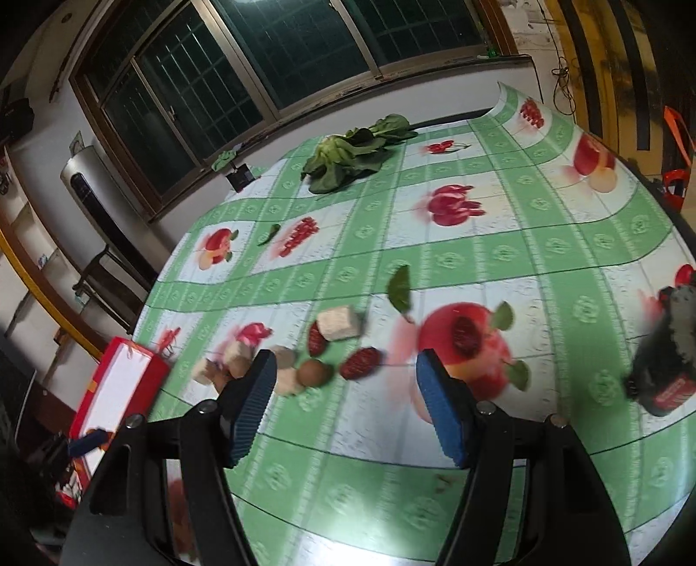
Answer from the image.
<question>Of the date at x=359, y=369 and pixel x=543, y=402, which lies nearer to the camera? Reply in plain English.</question>
<answer>Pixel x=543, y=402, by the look of it.</answer>
<question>Report the depth value at pixel x=428, y=270. Reply in plain English.</question>
<answer>I'd estimate 22.3 cm.</answer>
<question>Tell me how far into the scene the brown fruit at x=314, y=372 sits, measured from the camera. Reply in plain English.</question>
<answer>The camera is 18.0 cm from the brown fruit at x=314, y=372.</answer>
<question>Could you work out the distance between the brown fruit at x=314, y=372 and the date at x=359, y=369? Reply in plain English.</question>
<answer>I'd say 3.2 cm.</answer>
<question>How far is pixel x=543, y=402 located from pixel x=553, y=271? Reply in plain English.</question>
<answer>Just about 10.4 cm.</answer>
<question>I'm trying to tell which is farther from the camera, pixel x=202, y=294 or pixel x=256, y=477. Reply in plain English.</question>
<answer>That would be pixel x=202, y=294.</answer>
